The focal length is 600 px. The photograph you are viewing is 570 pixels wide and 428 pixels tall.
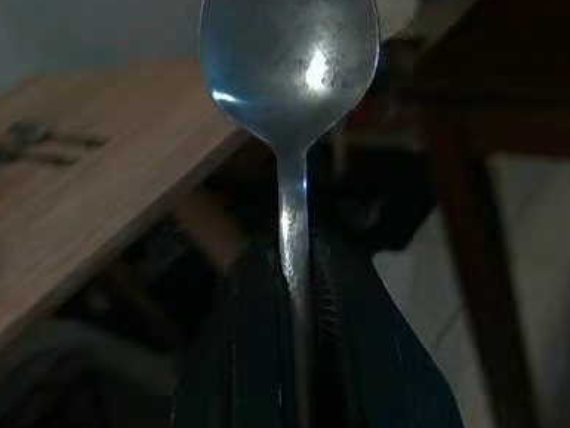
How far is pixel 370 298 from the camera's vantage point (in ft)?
0.273

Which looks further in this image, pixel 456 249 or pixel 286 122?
pixel 456 249

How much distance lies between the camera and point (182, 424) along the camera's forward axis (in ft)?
0.222

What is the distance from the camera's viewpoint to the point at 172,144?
0.536 meters

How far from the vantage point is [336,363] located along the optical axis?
0.075 meters

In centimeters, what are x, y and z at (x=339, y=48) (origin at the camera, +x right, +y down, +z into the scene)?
(1.1, -3.3, 11.8)

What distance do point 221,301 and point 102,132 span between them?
1.908 ft

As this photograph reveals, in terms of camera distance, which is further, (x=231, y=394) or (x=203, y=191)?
(x=203, y=191)

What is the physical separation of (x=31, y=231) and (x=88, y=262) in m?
0.096

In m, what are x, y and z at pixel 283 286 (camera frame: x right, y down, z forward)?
(0.000, 0.010, 0.089)

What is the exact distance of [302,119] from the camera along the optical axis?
4.58 inches

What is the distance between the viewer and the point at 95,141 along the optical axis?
0.604 m

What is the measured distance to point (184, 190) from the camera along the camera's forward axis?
0.459 metres

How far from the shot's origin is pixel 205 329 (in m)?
0.076

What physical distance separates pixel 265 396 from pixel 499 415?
727 mm

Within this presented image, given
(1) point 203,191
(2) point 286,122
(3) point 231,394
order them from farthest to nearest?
(1) point 203,191 → (2) point 286,122 → (3) point 231,394

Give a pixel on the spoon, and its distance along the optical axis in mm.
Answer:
(290,21), 118 mm
